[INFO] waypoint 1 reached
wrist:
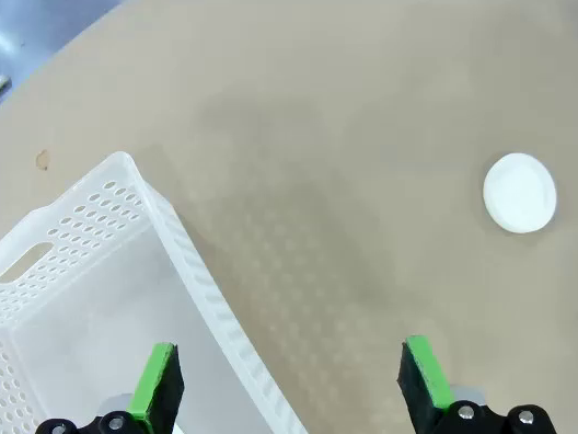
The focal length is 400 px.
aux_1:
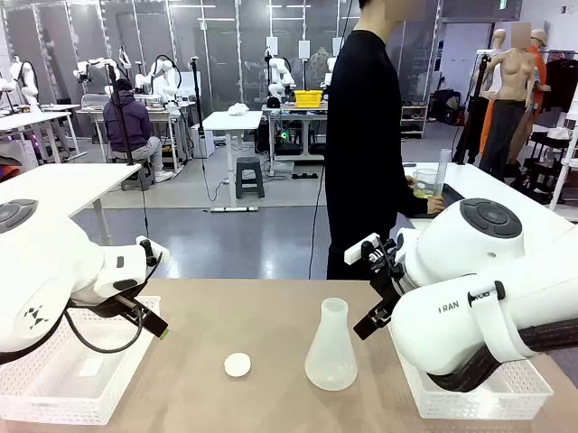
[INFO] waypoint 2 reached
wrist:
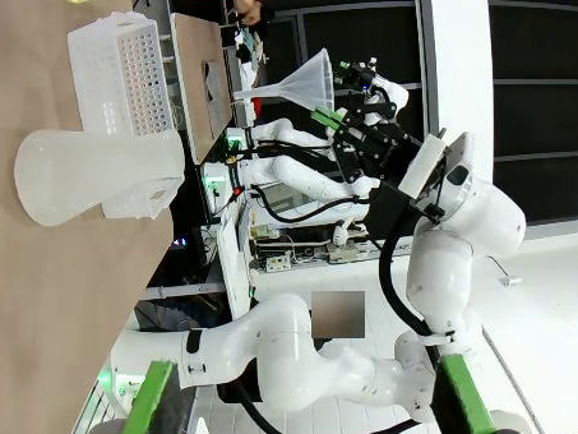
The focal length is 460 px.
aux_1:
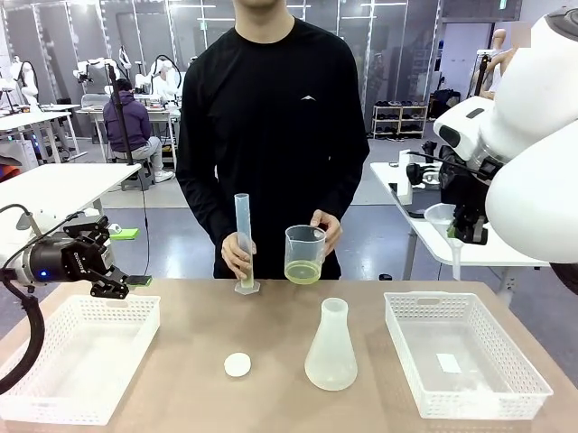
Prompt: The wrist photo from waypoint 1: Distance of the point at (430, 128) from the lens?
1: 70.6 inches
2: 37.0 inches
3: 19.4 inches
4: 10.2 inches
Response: 4

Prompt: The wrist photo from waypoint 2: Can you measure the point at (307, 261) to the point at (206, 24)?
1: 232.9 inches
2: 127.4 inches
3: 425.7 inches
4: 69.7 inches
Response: 2

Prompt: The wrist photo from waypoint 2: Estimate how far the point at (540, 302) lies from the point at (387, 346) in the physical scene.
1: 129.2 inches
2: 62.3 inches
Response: 2

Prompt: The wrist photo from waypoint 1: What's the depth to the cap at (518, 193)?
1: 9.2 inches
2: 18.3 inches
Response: 1

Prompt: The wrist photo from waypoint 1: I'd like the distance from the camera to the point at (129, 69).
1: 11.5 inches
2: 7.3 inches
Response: 1

